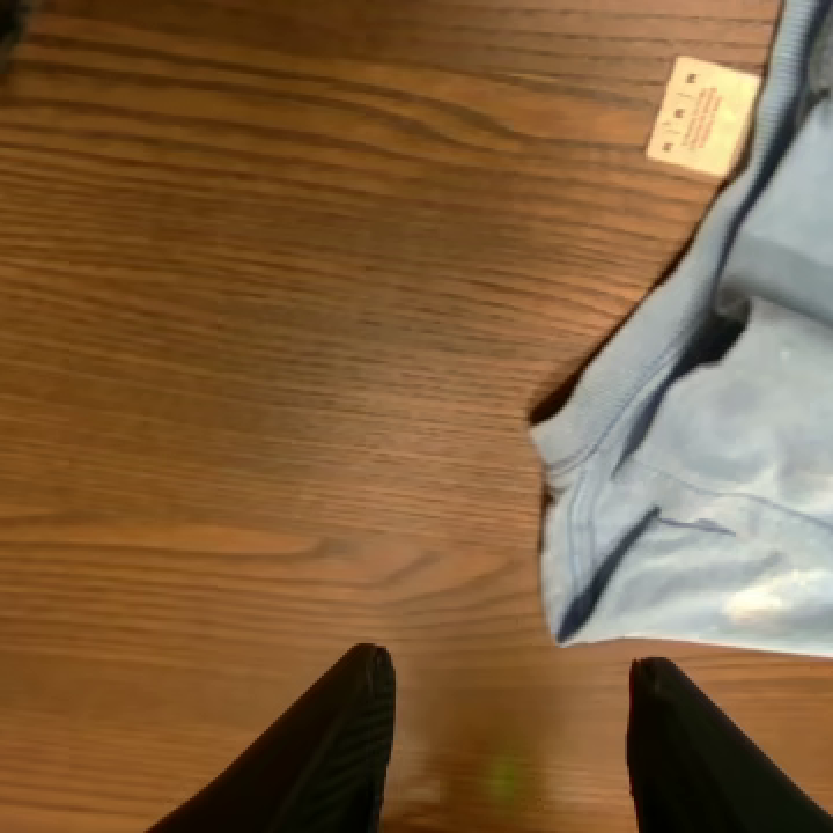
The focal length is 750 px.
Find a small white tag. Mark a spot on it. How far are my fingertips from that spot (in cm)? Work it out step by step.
Where the fingertips would meet: pixel (510, 684), depth ≈ 9.5 cm
Small white tag: pixel (706, 114), depth ≈ 19.6 cm
Forward = object depth − fingertip depth = 19.6 − 9.5 = 10.1 cm
Right of the fingertips ≈ 5.0 cm
Down from the fingertips ≈ -11.3 cm
Distance = √(forward² + right² + down²) = √(10.1² + 5.0² + (-11.3)²) = 16.0 cm
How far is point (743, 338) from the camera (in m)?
0.23
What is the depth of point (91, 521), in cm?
27.1
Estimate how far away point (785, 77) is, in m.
0.19
